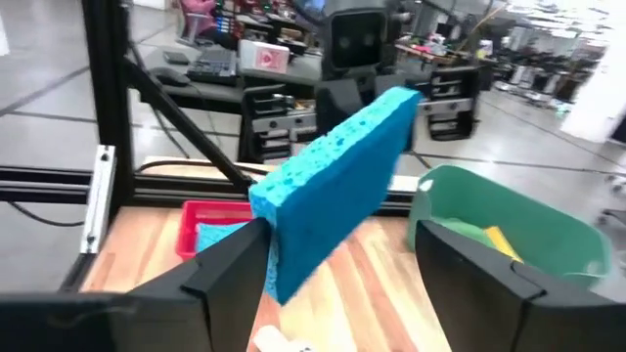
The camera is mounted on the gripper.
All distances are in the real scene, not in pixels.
From pixel (418, 336), how far is pixel (583, 141)? A rough figure will do. -> Approximately 6299 mm.
depth from camera for pixel (228, 242)
A rough figure will do. -> Approximately 84 mm.
I'd like to know which is nearer the camera: pixel (44, 112) or pixel (583, 141). -> Pixel (44, 112).
